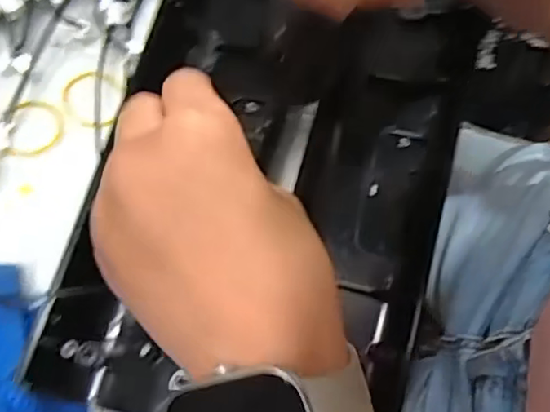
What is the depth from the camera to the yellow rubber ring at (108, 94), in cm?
28.7
